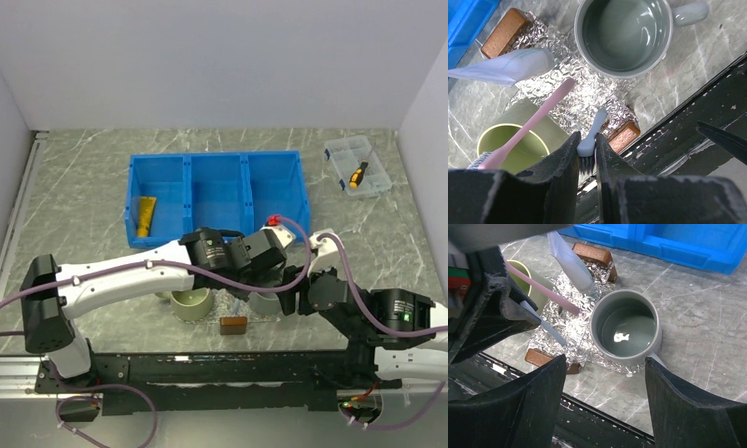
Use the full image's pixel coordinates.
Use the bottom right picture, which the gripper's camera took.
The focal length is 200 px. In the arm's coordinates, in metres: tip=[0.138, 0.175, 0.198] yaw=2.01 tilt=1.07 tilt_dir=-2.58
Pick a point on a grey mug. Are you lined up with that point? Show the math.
Grey mug: at (625, 324)
Going straight down, the gripper lands at: (630, 366)
Error right in the picture ~ -0.013 m
Error up in the picture ~ 0.072 m
Picture right, in the arm's axes = (cos(yaw), sin(yaw)) = (cos(2.01), sin(2.01)) = (-0.425, 0.905)
Picture up, in the arm's axes = (-sin(yaw), cos(yaw)) = (-0.905, -0.425)
Move = error right * picture right + error up * picture up = -0.013 * (-0.425, 0.905) + 0.072 * (-0.905, -0.425) = (-0.060, -0.042) m
Target = tip + move = (0.138, 0.175) + (-0.060, -0.042) = (0.078, 0.133) m
Distance to move = sqrt((-0.060)**2 + (-0.042)**2) = 0.073 m
Lined up (within 0.02 m)? 0.073 >= 0.02, so no
